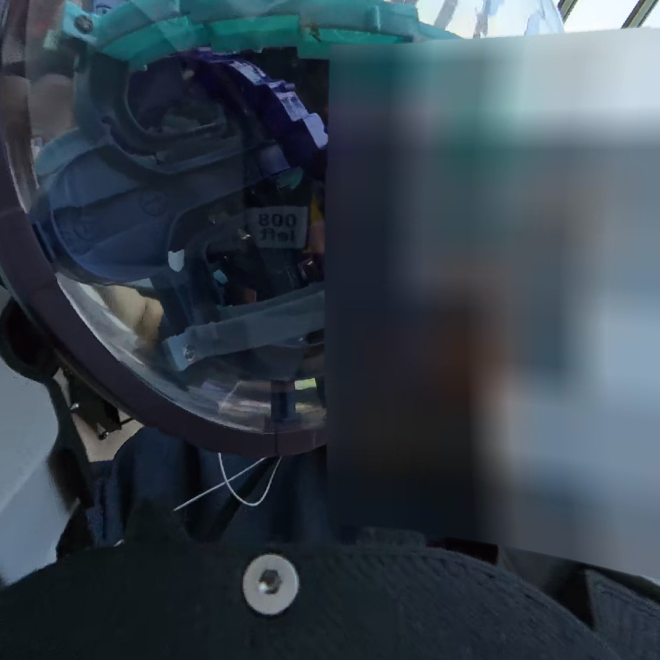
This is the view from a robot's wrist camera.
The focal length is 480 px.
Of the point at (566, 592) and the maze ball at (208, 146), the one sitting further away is the maze ball at (208, 146).
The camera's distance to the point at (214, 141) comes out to 9 cm.
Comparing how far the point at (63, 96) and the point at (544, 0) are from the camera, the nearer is the point at (63, 96).
